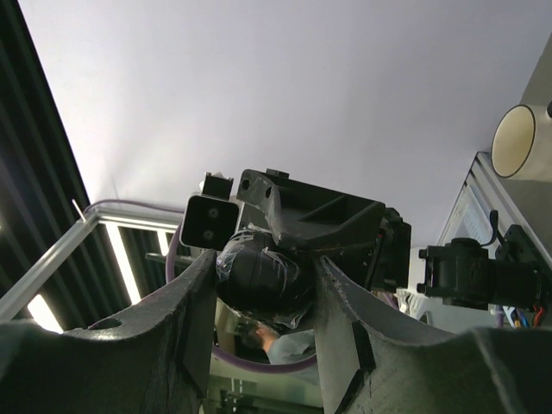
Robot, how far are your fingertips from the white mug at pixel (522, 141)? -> 16.2 inches
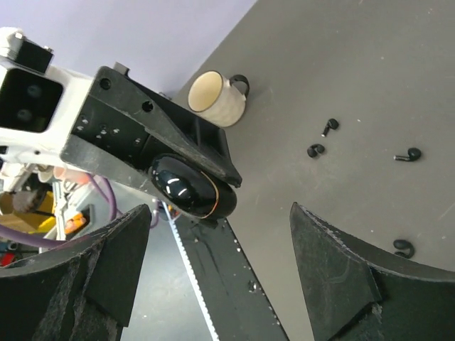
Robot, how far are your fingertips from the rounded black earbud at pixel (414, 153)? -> 13.3 inches
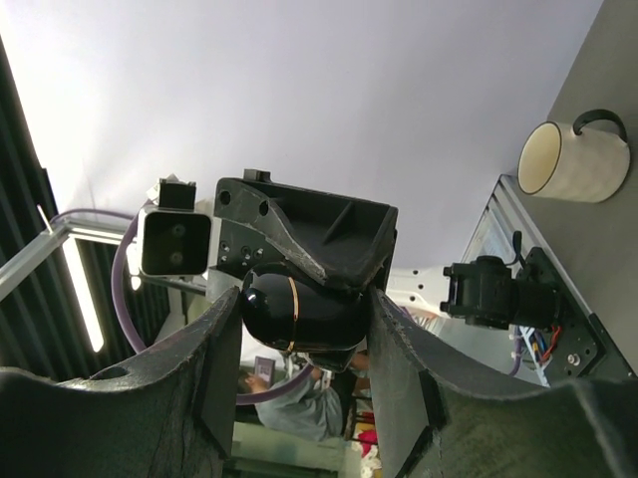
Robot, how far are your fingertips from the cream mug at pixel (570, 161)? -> 16.2 inches
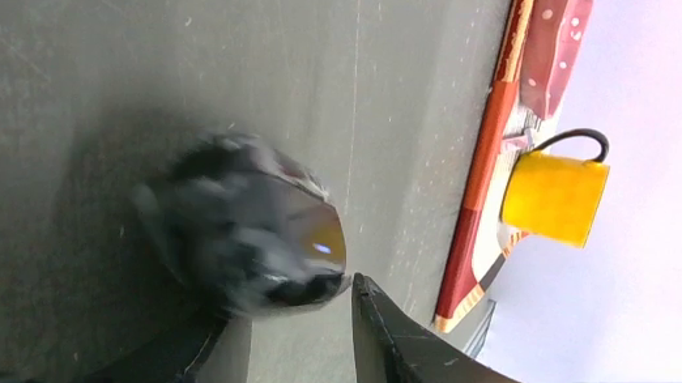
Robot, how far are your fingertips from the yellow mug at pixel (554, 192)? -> 17.5 inches
